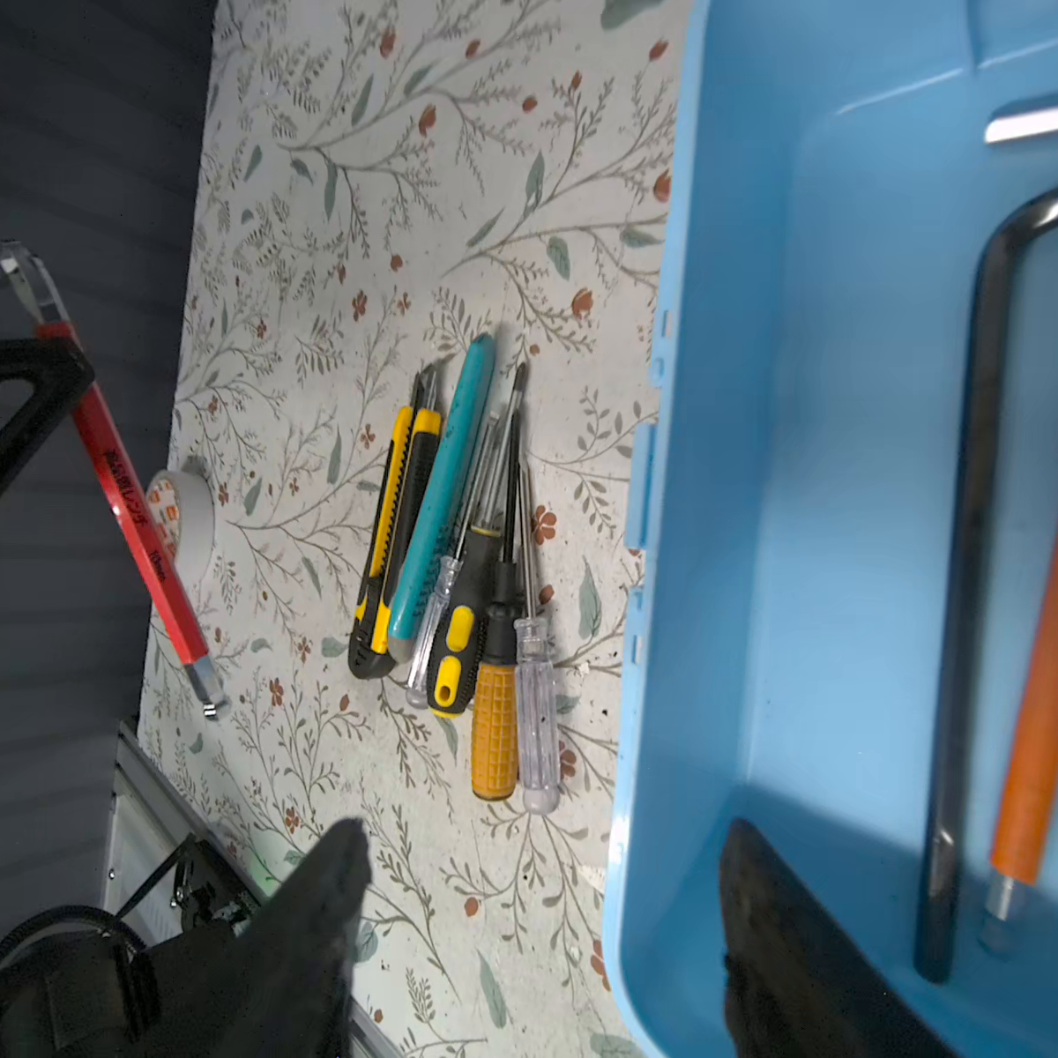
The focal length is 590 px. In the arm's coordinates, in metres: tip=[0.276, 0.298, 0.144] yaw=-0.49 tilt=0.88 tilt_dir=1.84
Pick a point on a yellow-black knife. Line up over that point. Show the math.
Yellow-black knife: at (384, 532)
Going straight down, the gripper lands at: (791, 722)
Error right in the image ≈ -0.205 m
Error up in the image ≈ 0.073 m
Image right, in the arm's axes = (cos(yaw), sin(yaw)) = (cos(-0.49), sin(-0.49)) = (0.882, -0.471)
Image up, in the arm's axes = (-sin(yaw), cos(yaw)) = (0.471, 0.882)
Move = error right × image right + error up × image up = -0.205 × (0.882, -0.471) + 0.073 × (0.471, 0.882) = (-0.146, 0.161) m
Goal = tip + move = (0.276, 0.298) + (-0.146, 0.161) = (0.130, 0.459) m
Distance to move = √((-0.146)² + 0.161²) = 0.217 m
Lined up before moving (within 0.02 m)? 0.217 ≥ 0.02, so no
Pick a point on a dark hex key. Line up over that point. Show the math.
Dark hex key: at (964, 549)
Going straight down, the gripper lands at: (791, 722)
Error right in the image ≈ 0.051 m
Error up in the image ≈ 0.051 m
Image right, in the arm's axes = (cos(yaw), sin(yaw)) = (cos(-0.49), sin(-0.49)) = (0.882, -0.471)
Image up, in the arm's axes = (-sin(yaw), cos(yaw)) = (0.471, 0.882)
Move = error right × image right + error up × image up = 0.051 × (0.882, -0.471) + 0.051 × (0.471, 0.882) = (0.069, 0.021) m
Goal = tip + move = (0.276, 0.298) + (0.069, 0.021) = (0.345, 0.319) m
Distance to move = √(0.069² + 0.021²) = 0.072 m
Lined up before moving (within 0.02 m)? 0.072 ≥ 0.02, so no
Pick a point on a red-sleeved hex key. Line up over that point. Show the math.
Red-sleeved hex key: at (131, 512)
Going straight down, the gripper lands at: (791, 722)
Error right in the image ≈ -0.193 m
Error up in the image ≈ 0.068 m
Image right, in the arm's axes = (cos(yaw), sin(yaw)) = (cos(-0.49), sin(-0.49)) = (0.882, -0.471)
Image up, in the arm's axes = (-sin(yaw), cos(yaw)) = (0.471, 0.882)
Move = error right × image right + error up × image up = -0.193 × (0.882, -0.471) + 0.068 × (0.471, 0.882) = (-0.138, 0.151) m
Goal = tip + move = (0.276, 0.298) + (-0.138, 0.151) = (0.138, 0.449) m
Distance to move = √((-0.138)² + 0.151²) = 0.205 m
Lined up before moving (within 0.02 m)? 0.205 ≥ 0.02, so no
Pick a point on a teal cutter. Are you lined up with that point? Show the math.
Teal cutter: at (443, 495)
Going straight down, the gripper lands at: (791, 722)
Error right in the image ≈ -0.149 m
Error up in the image ≈ 0.084 m
Image right, in the arm's axes = (cos(yaw), sin(yaw)) = (cos(-0.49), sin(-0.49)) = (0.882, -0.471)
Image up, in the arm's axes = (-sin(yaw), cos(yaw)) = (0.471, 0.882)
Move = error right × image right + error up × image up = -0.149 × (0.882, -0.471) + 0.084 × (0.471, 0.882) = (-0.092, 0.144) m
Goal = tip + move = (0.276, 0.298) + (-0.092, 0.144) = (0.184, 0.442) m
Distance to move = √((-0.092)² + 0.144²) = 0.171 m
Lined up (within 0.02 m)? 0.171 ≥ 0.02, so no
